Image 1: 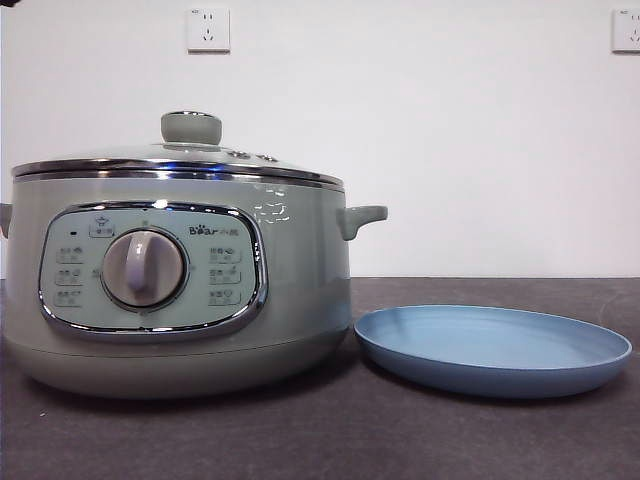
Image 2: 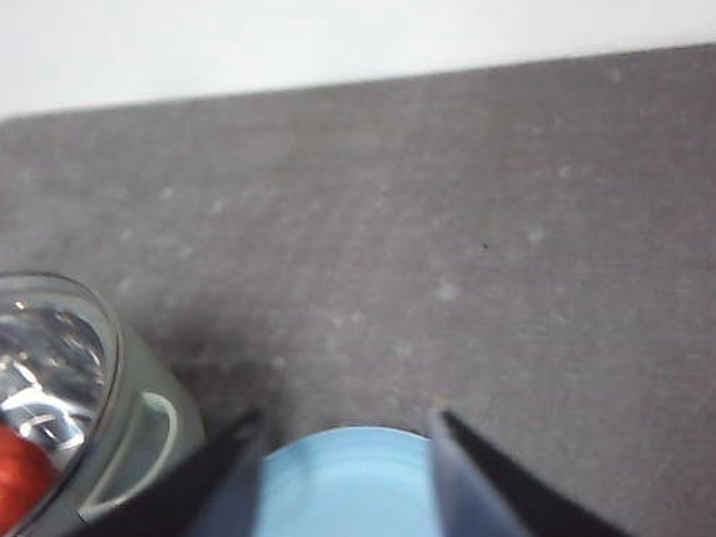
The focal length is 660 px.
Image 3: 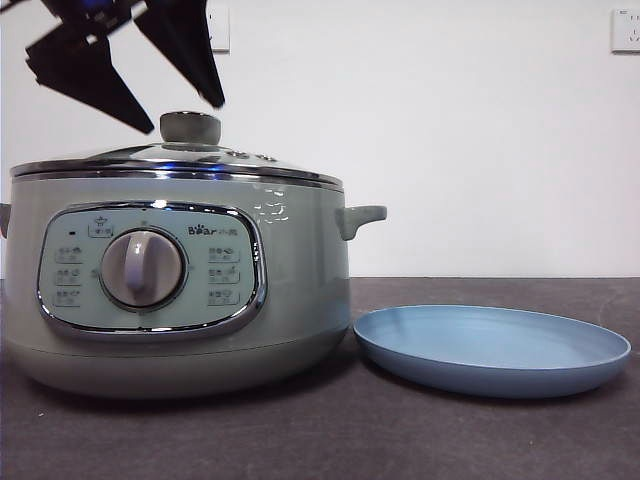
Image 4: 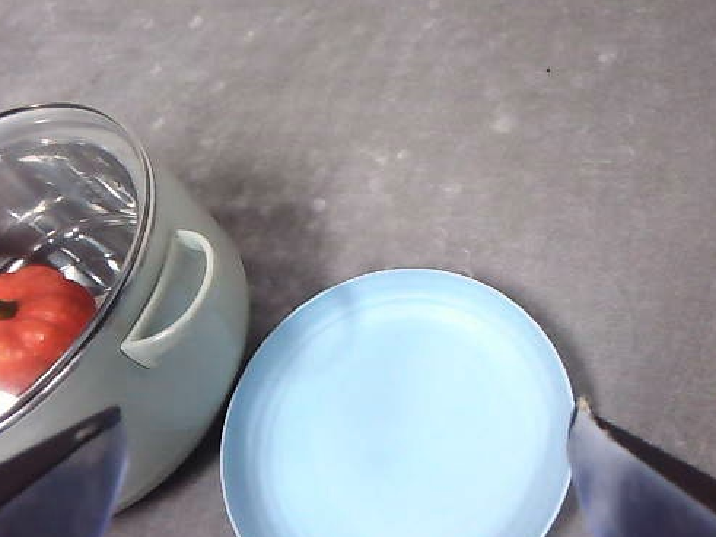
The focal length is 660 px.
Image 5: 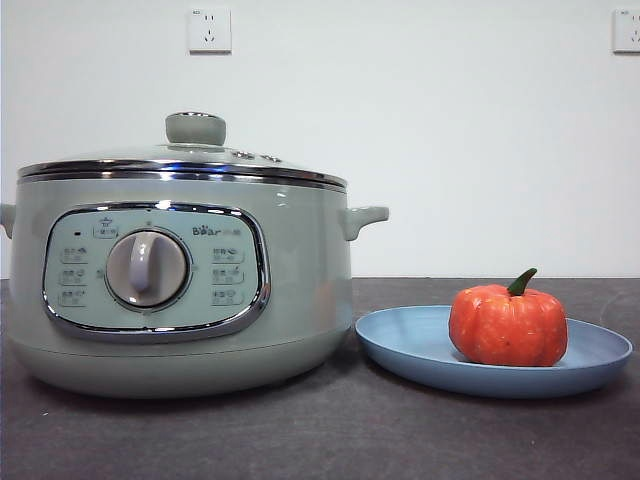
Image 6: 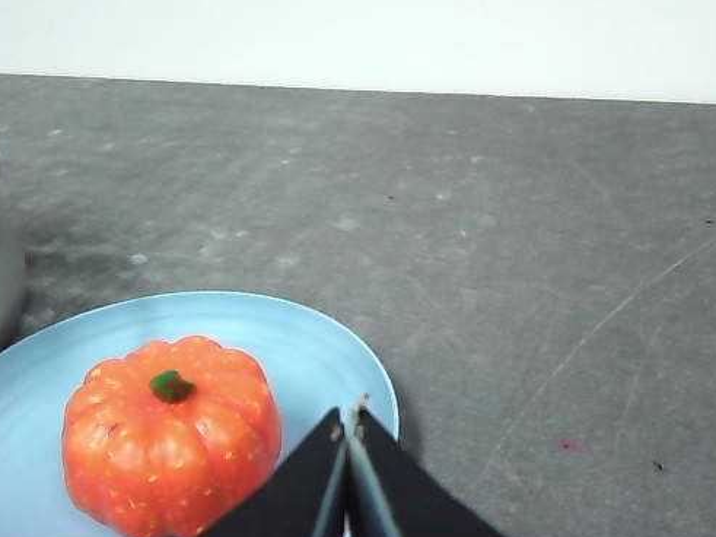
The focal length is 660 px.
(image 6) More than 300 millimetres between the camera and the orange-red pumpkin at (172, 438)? No.
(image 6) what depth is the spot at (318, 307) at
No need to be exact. 387 millimetres.
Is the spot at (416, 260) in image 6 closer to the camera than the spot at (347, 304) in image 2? Yes.
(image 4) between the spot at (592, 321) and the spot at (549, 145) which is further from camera The spot at (549, 145).
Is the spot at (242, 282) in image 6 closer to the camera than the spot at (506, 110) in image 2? Yes.
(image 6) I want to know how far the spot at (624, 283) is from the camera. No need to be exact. 396 millimetres.
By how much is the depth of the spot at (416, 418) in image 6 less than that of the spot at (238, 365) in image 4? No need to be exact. 106 millimetres.
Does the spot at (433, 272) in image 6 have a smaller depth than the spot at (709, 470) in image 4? No.
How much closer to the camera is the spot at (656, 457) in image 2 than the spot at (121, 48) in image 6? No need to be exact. 442 millimetres.
